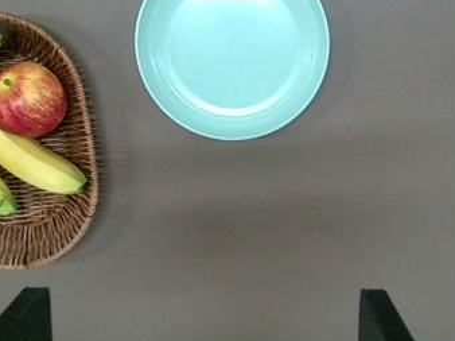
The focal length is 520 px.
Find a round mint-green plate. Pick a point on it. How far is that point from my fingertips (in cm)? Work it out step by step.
Where the fingertips would meet: pixel (207, 300), depth ≈ 16.4 cm
Round mint-green plate: pixel (230, 37), depth ≈ 55.0 cm
Forward = object depth - fingertip depth = 55.0 - 16.4 = 38.6 cm
Right of the fingertips ≈ 0.1 cm
Down from the fingertips ≈ -13.1 cm
Total distance = sqrt(forward^2 + right^2 + down^2) = sqrt(38.6^2 + 0.1^2 + (-13.1)^2) = 40.8 cm
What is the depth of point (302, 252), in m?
0.585
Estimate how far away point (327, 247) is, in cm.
58.2
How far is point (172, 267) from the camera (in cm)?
59.5
